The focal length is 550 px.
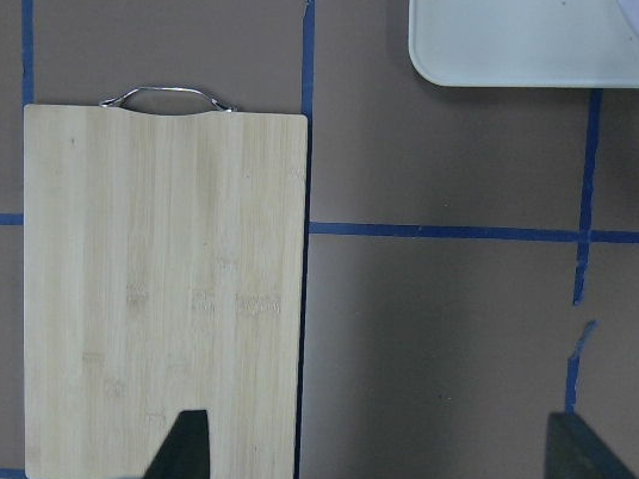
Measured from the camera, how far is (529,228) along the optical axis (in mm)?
468

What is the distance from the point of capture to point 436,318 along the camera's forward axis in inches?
18.89

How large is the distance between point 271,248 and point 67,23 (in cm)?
25.8

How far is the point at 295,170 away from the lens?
0.47 meters

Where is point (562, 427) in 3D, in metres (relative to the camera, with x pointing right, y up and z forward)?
(0.060, -0.047, 0.137)

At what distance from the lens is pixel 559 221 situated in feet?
1.53

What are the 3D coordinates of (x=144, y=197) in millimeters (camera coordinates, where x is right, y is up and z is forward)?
(-149, 36, 474)

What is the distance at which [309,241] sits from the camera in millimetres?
480

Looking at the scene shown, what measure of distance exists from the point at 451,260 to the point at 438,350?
80 mm

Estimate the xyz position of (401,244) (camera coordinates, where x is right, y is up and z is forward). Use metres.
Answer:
(0.070, -0.005, 0.476)

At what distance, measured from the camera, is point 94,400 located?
0.49 m

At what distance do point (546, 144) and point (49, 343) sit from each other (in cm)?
46.2

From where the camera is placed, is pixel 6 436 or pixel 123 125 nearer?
pixel 123 125

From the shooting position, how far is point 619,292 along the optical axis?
1.531ft

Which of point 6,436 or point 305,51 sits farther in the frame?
point 6,436

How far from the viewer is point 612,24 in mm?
452

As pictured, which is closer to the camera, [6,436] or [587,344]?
[587,344]

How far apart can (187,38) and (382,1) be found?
0.543ft

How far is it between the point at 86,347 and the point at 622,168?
1.587 feet

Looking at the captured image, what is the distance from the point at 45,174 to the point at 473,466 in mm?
453

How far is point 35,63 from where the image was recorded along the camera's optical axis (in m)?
0.48
